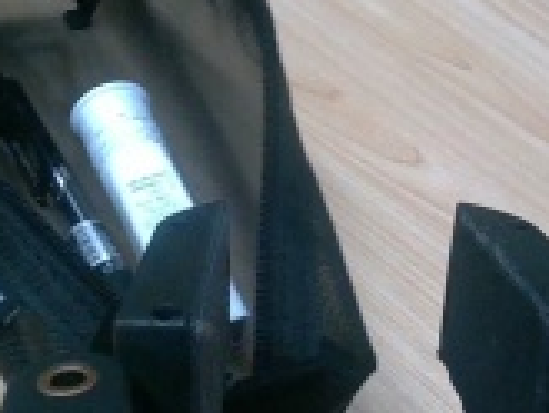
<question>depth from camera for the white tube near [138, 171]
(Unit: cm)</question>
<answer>Approximately 21 cm.</answer>
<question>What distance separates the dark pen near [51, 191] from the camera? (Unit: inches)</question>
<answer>Approximately 9 in.</answer>
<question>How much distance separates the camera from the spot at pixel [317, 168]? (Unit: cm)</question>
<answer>Approximately 26 cm.</answer>
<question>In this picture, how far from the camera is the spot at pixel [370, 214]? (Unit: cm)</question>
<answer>Approximately 25 cm.</answer>
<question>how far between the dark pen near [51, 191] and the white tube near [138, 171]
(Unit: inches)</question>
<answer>Approximately 1 in.</answer>
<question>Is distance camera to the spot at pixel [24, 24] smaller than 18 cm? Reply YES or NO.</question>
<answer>NO.</answer>
